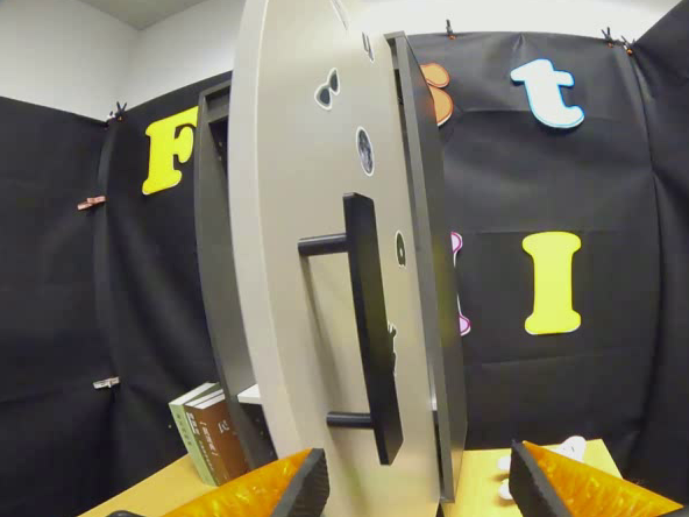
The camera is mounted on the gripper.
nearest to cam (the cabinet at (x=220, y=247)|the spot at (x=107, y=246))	the cabinet at (x=220, y=247)
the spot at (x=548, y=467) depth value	4.0 inches
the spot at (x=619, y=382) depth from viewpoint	33.0 inches
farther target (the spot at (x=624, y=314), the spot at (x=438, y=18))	the spot at (x=438, y=18)
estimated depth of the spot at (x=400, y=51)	19.6 inches
